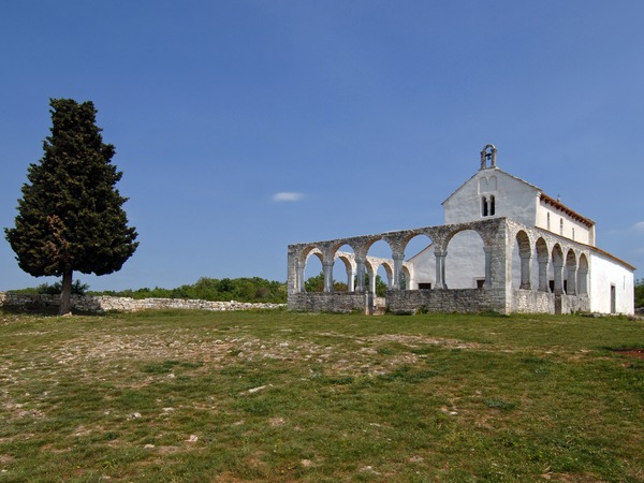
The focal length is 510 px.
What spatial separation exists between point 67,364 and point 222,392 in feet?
18.0

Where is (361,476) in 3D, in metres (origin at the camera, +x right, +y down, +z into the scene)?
(0.46, 2.74, 6.00)

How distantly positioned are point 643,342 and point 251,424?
11.8m

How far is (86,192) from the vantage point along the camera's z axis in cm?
2886

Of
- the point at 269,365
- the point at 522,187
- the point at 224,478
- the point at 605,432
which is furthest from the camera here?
the point at 522,187

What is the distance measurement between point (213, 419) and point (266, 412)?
870 mm

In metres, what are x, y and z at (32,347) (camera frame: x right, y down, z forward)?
(-9.04, 3.30, 16.08)

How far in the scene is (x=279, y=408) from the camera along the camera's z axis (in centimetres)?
870

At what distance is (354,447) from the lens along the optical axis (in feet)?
22.7

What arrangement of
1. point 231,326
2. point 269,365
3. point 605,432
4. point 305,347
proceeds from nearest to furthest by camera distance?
point 605,432 < point 269,365 < point 305,347 < point 231,326

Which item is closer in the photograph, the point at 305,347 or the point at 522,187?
the point at 305,347

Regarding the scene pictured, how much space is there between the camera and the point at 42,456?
6762mm

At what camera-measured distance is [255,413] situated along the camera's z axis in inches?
334

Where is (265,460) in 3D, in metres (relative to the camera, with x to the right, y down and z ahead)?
(-0.71, 2.77, 6.49)

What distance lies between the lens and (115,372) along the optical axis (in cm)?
1194

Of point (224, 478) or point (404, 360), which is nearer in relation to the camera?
point (224, 478)

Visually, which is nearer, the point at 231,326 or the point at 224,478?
the point at 224,478

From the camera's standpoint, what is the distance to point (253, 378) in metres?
10.9

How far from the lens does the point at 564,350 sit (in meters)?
13.1

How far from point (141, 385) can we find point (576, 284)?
32.2 metres

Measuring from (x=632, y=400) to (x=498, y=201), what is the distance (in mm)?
30765

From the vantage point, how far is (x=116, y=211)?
3030 centimetres

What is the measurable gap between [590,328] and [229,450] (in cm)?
1627
